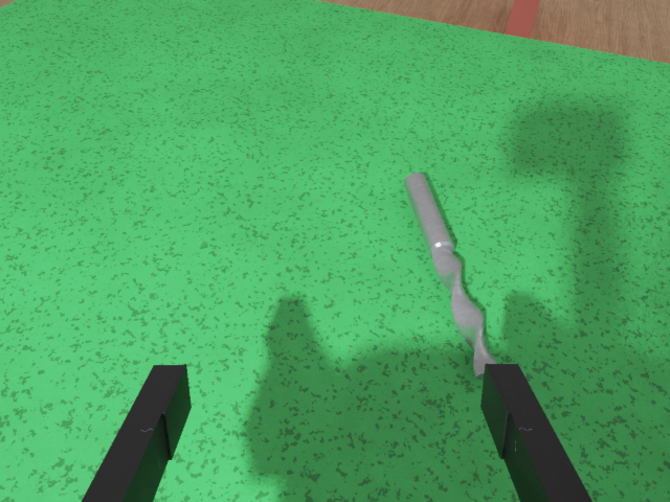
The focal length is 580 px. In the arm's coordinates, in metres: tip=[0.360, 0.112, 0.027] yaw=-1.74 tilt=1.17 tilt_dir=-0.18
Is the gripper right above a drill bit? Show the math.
Drill bit: pixel (448, 269)
Where the gripper would land if lowered vertically: (328, 479)
Error right in the picture ≈ 0.047 m
Error up in the picture ≈ 0.084 m
Picture right, in the arm's axes = (cos(yaw), sin(yaw)) = (cos(-1.74), sin(-1.74)) = (-0.168, -0.986)
Picture up, in the arm's axes = (-sin(yaw), cos(yaw)) = (0.986, -0.168)
Move = error right · picture right + error up · picture up = 0.047 · (-0.168, -0.986) + 0.084 · (0.986, -0.168) = (0.075, -0.060) m
New position = tip + move = (0.360, 0.112) + (0.075, -0.060) = (0.435, 0.052) m
Distance to move = √(0.075² + (-0.060)²) = 0.096 m
Lined up (within 0.02 m)? 0.096 ≥ 0.02, so no
